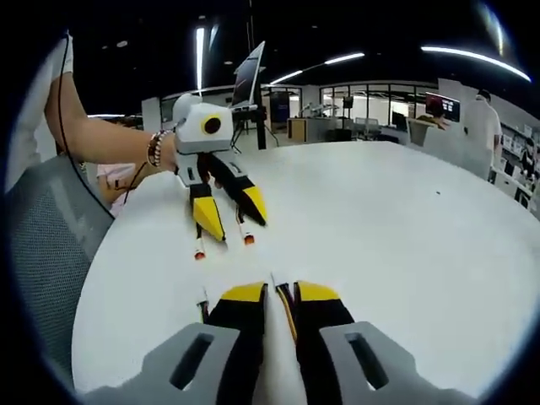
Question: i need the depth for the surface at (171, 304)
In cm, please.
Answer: It's about 11.0 cm away.

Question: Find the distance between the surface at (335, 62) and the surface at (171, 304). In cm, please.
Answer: About 554.1 cm.

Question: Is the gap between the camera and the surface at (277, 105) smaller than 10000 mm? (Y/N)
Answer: Y.

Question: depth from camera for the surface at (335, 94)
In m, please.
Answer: Roughly 5.132 m.

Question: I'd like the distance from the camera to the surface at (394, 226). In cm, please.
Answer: Roughly 18.4 cm from the viewpoint.

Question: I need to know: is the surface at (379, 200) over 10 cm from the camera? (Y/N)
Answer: Y.

